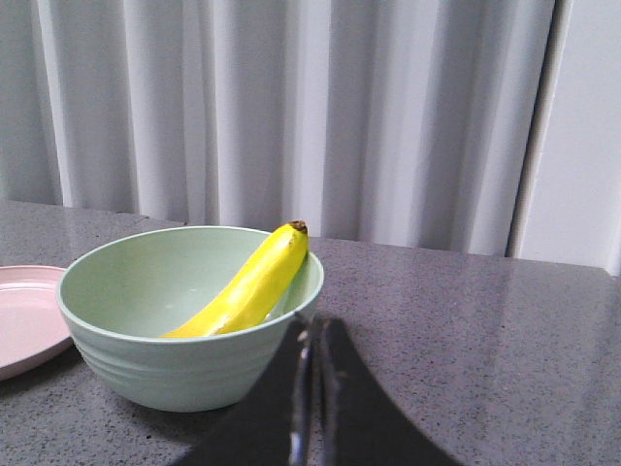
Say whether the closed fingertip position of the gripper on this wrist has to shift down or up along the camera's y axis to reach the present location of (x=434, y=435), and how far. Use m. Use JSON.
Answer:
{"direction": "down", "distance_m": 0.124}

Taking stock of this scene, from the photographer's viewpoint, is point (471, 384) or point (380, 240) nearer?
point (471, 384)

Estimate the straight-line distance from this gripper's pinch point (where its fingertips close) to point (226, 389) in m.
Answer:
0.223

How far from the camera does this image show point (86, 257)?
387 millimetres

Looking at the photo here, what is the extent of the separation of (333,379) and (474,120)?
2.089 ft

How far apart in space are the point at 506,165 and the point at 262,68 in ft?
1.208

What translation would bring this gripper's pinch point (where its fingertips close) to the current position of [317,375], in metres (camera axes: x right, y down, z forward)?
(0.000, 0.007, 0.005)

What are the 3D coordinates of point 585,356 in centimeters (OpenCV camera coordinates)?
(25.7, 12.7, 45.4)

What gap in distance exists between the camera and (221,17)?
25.94 inches

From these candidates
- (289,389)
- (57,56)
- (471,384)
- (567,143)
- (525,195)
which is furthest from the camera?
(57,56)

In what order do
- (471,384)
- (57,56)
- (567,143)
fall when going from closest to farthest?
(471,384)
(567,143)
(57,56)

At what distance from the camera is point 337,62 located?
0.650 metres

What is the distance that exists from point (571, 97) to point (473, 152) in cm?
13.4

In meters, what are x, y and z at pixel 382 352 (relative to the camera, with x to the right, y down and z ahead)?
(0.064, 0.122, 0.447)

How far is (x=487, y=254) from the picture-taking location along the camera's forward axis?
69.9 cm

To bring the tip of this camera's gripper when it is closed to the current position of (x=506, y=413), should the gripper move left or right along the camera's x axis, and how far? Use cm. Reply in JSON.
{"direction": "right", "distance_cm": 15.0}

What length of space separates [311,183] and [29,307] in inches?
15.54

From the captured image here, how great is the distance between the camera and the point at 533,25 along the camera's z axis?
23.04 inches

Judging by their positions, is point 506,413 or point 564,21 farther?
point 564,21

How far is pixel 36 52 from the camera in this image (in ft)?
2.563

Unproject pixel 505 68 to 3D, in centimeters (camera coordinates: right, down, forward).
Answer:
(24.5, -19.8, 61.4)

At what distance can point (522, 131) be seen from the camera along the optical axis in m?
0.632

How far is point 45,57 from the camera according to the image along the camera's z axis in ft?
2.468

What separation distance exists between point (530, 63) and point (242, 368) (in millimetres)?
522

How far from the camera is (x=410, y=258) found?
25.93 inches

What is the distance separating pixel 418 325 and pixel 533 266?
25.0 centimetres

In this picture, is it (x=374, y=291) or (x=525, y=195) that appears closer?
(x=374, y=291)
